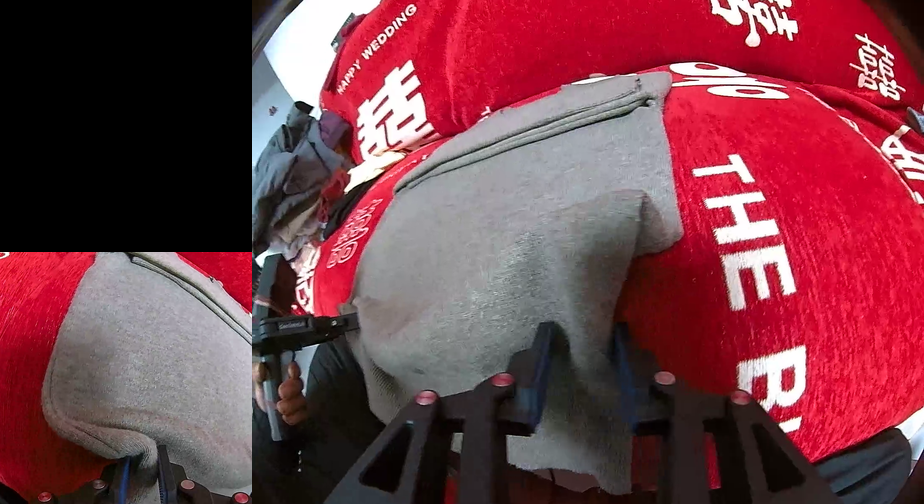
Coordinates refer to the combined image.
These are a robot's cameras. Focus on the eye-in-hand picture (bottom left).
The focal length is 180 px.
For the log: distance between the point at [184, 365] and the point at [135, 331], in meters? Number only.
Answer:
0.053
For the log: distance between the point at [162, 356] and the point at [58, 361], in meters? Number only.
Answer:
0.083
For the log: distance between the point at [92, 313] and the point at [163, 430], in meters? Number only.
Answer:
0.104
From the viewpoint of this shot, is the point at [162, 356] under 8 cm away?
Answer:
No.
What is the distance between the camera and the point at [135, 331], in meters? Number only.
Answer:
0.143
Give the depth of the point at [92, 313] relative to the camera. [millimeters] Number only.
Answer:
132
